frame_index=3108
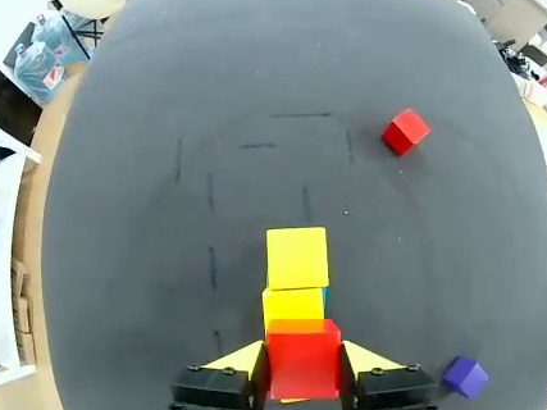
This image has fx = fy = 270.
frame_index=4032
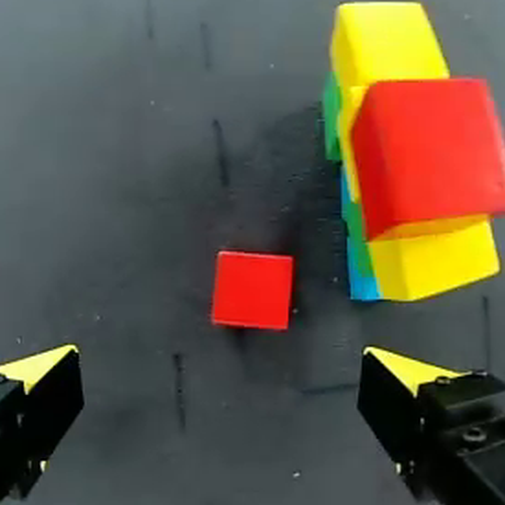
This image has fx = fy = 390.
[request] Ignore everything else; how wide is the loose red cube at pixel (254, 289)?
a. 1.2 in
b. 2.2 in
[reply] a. 1.2 in
